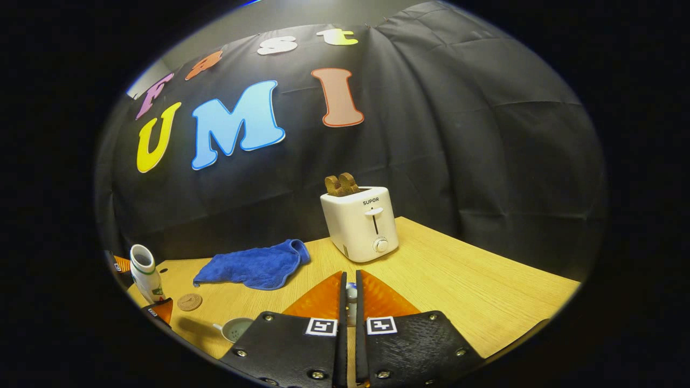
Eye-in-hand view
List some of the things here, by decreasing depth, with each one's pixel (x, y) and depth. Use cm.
blue letter M: [253, 109], 45.3 cm
blue cloth: [269, 268], 34.7 cm
white toaster: [361, 225], 32.2 cm

